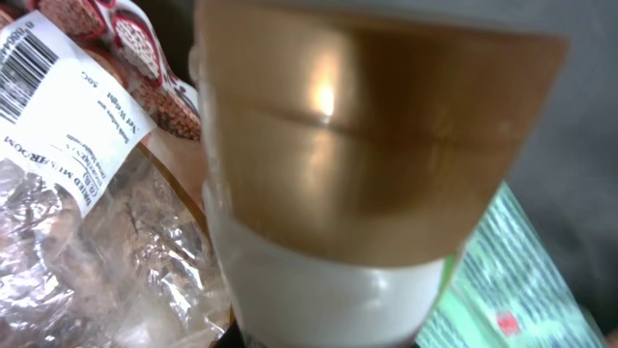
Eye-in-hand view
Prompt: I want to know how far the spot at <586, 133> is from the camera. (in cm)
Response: 13.6 centimetres

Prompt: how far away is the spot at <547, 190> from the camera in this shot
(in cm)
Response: 14.3 centimetres

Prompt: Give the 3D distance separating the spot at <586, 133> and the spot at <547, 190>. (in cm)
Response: 2.9 centimetres

